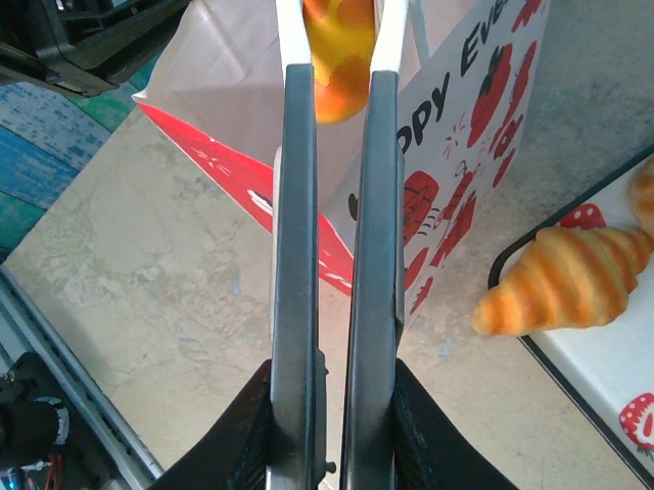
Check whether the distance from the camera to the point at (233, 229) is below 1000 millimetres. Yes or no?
yes
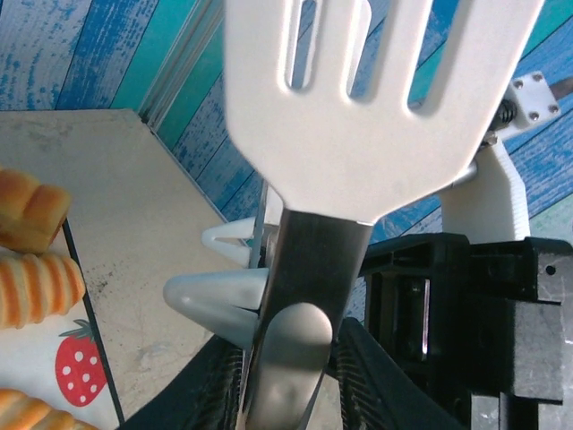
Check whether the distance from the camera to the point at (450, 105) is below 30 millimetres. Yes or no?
no
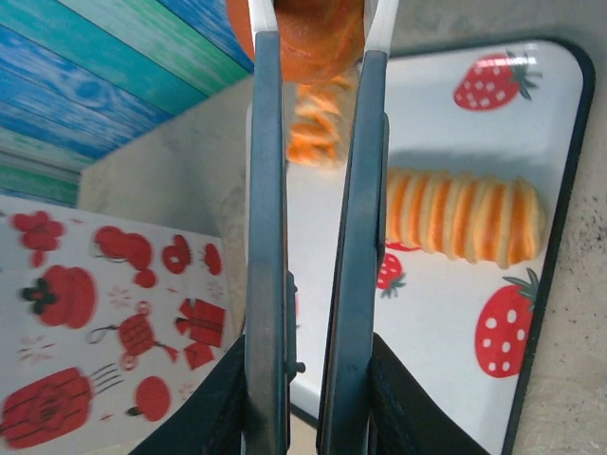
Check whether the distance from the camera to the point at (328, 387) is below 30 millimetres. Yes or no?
no
